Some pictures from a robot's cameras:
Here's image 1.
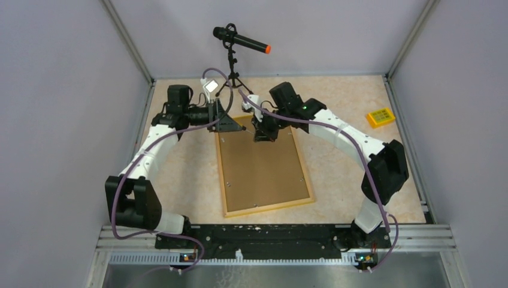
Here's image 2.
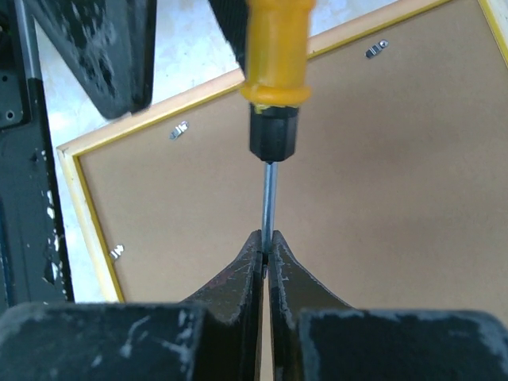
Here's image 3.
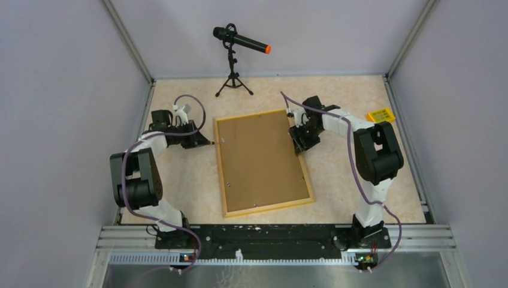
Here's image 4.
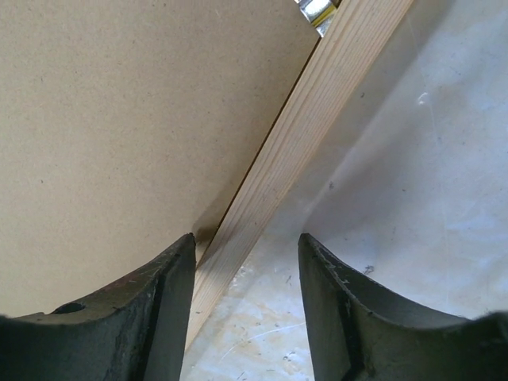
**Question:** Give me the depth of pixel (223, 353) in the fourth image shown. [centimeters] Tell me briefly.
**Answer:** Its depth is about 20.6 cm.

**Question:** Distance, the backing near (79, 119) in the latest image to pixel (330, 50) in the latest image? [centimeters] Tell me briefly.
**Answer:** ~10.2 cm

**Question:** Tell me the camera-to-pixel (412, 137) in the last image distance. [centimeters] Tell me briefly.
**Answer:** The camera is 11.5 cm from pixel (412, 137) in the last image.

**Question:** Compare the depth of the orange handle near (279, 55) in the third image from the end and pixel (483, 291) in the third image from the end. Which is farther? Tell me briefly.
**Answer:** Pixel (483, 291) in the third image from the end is further away.

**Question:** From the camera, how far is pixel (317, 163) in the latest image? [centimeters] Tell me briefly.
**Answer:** Its depth is about 12.9 cm.

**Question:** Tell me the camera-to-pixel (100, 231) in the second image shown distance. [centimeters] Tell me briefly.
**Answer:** About 35.8 cm from the camera.

